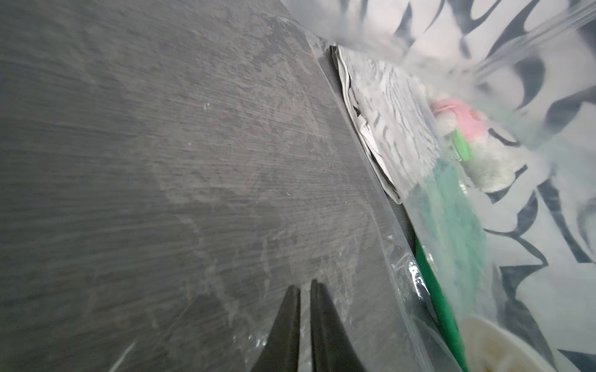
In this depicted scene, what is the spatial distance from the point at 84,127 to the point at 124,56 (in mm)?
43

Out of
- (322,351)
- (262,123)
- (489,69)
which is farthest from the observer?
(489,69)

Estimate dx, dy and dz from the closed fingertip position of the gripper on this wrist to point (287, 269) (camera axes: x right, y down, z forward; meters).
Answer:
(-0.008, 0.001, 0.035)

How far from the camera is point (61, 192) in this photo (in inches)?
3.03

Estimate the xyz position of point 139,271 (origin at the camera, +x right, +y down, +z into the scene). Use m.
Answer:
(-0.065, 0.034, 0.084)

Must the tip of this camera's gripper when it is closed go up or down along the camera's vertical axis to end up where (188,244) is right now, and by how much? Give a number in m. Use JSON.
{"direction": "up", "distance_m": 0.023}

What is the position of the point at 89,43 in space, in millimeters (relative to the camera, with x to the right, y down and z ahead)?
(-99, -61, 98)

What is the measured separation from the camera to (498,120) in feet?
1.81

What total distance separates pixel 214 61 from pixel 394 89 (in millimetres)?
313

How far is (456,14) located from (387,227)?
0.47 metres

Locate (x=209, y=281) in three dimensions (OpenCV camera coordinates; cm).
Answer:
(-4.3, 4.5, 10.0)

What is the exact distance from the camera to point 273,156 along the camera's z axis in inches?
5.98

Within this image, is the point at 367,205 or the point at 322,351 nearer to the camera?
the point at 322,351

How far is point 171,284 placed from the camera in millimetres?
90

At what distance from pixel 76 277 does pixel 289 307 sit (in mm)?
76

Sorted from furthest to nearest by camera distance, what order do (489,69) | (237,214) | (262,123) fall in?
(489,69) > (262,123) > (237,214)

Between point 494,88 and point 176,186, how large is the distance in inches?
30.83

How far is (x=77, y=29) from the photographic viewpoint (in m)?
0.10

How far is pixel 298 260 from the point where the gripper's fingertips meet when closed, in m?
0.04

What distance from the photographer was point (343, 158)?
0.21 meters

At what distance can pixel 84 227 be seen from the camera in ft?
0.26

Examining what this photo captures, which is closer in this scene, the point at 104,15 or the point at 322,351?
the point at 322,351

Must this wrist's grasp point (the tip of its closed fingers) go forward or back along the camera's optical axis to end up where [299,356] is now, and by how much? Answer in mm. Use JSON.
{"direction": "back", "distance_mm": 34}

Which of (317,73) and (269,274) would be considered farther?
(317,73)

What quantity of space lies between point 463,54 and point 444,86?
133mm

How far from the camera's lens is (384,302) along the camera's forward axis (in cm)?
18.4

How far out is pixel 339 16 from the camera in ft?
1.15
